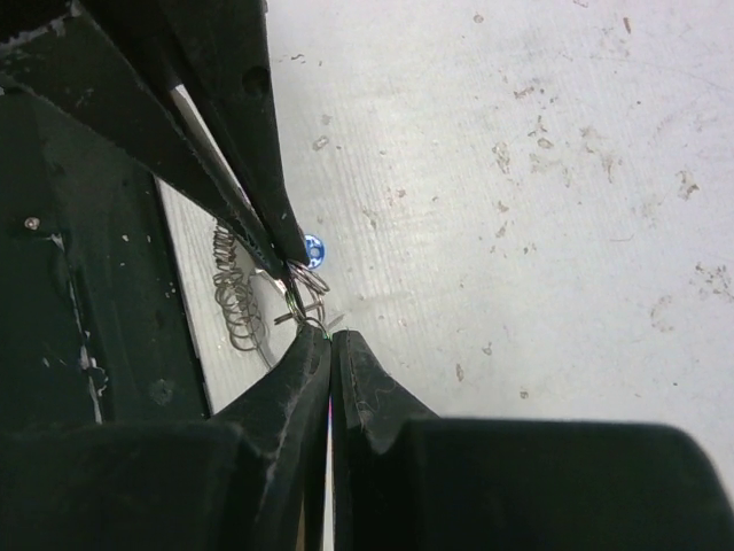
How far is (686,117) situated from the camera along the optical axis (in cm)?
36.4

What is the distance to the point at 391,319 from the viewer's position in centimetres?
32.2

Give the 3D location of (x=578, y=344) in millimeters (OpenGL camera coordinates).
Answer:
(139, -46, -336)

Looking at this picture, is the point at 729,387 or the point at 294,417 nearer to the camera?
the point at 294,417

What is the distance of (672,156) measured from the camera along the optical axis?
359mm

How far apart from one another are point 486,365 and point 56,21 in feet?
0.966

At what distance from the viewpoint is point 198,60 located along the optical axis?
11.0cm

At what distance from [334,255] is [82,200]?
0.539 ft

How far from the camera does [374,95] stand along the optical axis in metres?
0.337

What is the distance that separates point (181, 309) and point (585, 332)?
10.37 inches

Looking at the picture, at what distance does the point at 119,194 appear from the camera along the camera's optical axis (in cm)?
30.9

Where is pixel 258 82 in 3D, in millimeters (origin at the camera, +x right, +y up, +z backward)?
(-28, 49, -125)

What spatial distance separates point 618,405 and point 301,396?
30.9cm

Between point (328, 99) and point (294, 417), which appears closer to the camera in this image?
point (294, 417)

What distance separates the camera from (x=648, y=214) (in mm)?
352

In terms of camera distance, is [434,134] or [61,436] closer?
[61,436]

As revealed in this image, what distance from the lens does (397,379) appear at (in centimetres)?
31.9

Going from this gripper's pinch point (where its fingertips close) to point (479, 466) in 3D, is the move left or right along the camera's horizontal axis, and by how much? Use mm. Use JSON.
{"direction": "right", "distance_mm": 19}

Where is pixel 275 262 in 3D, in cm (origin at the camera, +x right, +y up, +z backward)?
(-3.3, 0.5, -17.7)

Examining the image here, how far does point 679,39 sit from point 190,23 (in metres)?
0.394

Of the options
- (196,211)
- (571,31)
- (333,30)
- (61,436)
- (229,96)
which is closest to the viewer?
(61,436)

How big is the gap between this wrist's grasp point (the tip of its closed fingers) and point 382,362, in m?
0.175

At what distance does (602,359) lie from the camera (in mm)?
337

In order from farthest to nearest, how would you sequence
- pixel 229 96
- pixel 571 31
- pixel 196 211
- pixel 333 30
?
pixel 571 31, pixel 333 30, pixel 196 211, pixel 229 96

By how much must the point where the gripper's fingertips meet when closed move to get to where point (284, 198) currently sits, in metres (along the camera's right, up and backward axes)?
(-0.015, 0.042, -0.008)

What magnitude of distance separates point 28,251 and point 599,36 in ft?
1.357

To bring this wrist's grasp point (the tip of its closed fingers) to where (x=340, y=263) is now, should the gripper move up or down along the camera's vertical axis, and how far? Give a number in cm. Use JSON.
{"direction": "up", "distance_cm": 2.6}
